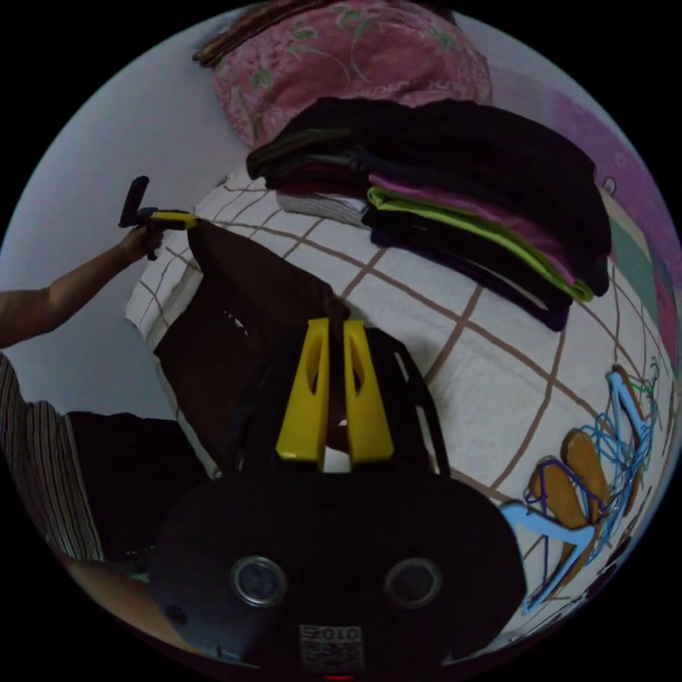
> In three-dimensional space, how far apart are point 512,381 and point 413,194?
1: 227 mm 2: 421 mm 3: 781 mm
2: 421 mm
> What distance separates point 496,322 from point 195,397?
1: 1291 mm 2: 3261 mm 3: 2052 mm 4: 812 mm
4: 812 mm
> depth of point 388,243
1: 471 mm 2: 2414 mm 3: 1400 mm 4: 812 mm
1: 471 mm
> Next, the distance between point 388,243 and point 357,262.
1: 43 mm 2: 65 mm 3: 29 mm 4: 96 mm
4: 96 mm
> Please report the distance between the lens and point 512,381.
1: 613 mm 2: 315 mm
2: 315 mm
